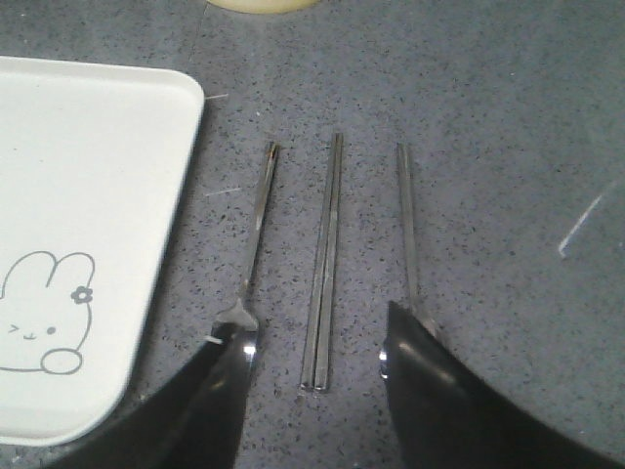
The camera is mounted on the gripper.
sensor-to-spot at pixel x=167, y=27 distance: 17 inches.
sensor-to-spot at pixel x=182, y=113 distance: 14 inches.
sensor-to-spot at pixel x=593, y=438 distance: 9 inches.
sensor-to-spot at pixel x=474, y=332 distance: 11 inches.
